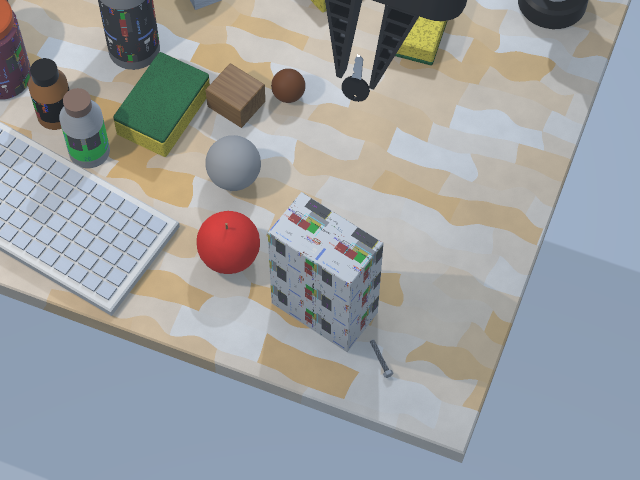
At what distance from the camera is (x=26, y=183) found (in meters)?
1.72

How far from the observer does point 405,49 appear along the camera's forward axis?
5.932 feet

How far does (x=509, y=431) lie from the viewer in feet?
7.56

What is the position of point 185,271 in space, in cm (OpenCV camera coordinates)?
(-14.8, 3.5, 169.2)

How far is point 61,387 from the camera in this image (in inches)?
91.91

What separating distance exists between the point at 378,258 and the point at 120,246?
31.3cm

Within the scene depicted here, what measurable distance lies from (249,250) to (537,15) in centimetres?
46.9

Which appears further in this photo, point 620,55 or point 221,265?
point 620,55

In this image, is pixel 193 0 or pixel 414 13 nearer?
pixel 414 13

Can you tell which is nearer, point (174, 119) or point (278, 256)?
point (278, 256)

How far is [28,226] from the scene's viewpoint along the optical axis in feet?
5.57

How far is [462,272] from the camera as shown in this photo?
66.62 inches

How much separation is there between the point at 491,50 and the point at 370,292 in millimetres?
400

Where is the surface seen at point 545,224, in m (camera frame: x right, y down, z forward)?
(0.252, -0.017, 1.721)

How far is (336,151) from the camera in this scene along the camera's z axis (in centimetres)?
176.5

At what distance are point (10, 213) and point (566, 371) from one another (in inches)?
39.03

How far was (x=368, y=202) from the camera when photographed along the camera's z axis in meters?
1.73
